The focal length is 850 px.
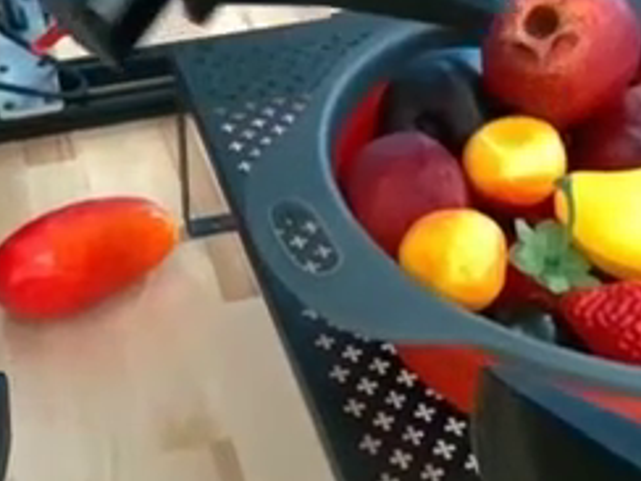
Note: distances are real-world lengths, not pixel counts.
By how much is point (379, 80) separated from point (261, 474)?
218 mm

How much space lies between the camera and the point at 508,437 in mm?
103

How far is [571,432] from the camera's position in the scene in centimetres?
9.1

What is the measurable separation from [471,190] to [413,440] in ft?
0.293

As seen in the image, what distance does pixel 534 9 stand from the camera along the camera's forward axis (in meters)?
0.276

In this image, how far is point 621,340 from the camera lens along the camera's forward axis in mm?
241

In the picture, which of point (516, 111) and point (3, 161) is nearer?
point (516, 111)

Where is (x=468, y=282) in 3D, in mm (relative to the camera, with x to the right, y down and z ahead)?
(40, 12, 250)

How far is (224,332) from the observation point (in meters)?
0.510

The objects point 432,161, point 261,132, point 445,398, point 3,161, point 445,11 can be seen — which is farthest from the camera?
point 3,161

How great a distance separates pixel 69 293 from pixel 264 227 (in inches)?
10.18

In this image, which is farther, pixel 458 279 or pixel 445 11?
pixel 458 279

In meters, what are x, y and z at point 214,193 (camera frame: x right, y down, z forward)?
(-0.077, -0.033, 0.603)

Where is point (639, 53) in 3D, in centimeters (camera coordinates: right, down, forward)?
(9.7, -5.8, 28.7)

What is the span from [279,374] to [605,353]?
0.886 feet

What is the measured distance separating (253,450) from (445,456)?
0.172 m

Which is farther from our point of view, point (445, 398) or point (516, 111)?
point (445, 398)

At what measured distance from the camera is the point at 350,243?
258 millimetres

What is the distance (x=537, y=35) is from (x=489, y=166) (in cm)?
4.2

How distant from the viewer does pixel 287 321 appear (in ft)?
1.129

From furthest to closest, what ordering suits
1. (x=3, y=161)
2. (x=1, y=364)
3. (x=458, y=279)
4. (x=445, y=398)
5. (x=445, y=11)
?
(x=3, y=161)
(x=1, y=364)
(x=445, y=398)
(x=458, y=279)
(x=445, y=11)

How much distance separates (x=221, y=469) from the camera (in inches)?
17.42

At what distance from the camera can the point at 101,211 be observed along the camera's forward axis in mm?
505
